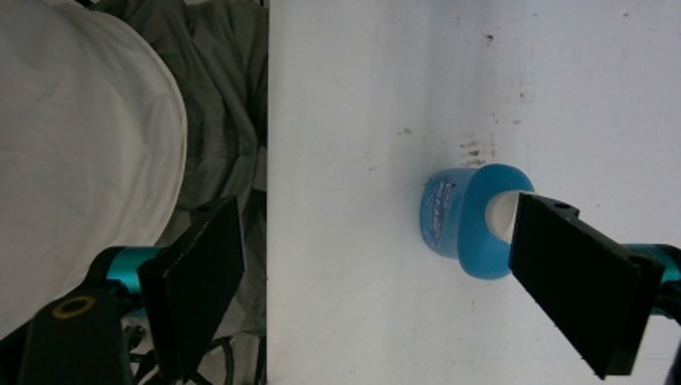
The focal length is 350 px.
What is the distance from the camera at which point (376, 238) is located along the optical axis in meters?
0.402

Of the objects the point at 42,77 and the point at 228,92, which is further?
the point at 228,92

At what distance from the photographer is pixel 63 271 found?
32.3cm

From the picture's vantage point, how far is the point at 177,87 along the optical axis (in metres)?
0.426

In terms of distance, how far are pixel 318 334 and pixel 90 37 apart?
1.309 ft

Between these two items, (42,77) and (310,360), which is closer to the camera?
(42,77)

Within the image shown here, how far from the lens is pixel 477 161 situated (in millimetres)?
399

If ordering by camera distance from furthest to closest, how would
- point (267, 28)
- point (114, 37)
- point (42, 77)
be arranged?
1. point (267, 28)
2. point (114, 37)
3. point (42, 77)

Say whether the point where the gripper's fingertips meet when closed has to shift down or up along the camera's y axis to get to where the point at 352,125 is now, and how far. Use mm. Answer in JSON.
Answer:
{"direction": "up", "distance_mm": 83}

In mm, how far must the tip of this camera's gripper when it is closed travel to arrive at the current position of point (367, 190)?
292

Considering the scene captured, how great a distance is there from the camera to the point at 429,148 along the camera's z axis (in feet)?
1.316

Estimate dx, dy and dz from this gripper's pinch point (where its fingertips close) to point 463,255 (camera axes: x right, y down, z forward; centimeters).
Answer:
(7.9, 3.9, 13.6)

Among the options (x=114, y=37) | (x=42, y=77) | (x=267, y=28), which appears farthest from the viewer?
(x=267, y=28)

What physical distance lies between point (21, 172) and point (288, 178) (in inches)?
9.26

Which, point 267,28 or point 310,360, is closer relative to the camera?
point 310,360

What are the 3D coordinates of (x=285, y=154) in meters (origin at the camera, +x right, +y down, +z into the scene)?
(-0.065, -0.044, 0.410)

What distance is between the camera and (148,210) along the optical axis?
39.0cm

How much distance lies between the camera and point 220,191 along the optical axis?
0.444 meters

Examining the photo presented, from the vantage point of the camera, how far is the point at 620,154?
1.284 feet

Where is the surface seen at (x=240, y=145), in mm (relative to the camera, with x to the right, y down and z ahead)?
(-133, -62, 464)

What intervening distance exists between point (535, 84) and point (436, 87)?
0.113 meters

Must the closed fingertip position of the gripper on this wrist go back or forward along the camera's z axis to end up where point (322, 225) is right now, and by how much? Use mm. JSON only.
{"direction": "forward", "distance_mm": 293}

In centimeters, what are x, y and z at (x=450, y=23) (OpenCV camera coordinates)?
(12.8, -19.6, 40.2)

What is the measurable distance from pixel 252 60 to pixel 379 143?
8.10 inches

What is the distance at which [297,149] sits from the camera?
1.342 ft

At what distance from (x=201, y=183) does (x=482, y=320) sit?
0.369 meters

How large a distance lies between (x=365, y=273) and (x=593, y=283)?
0.339 metres
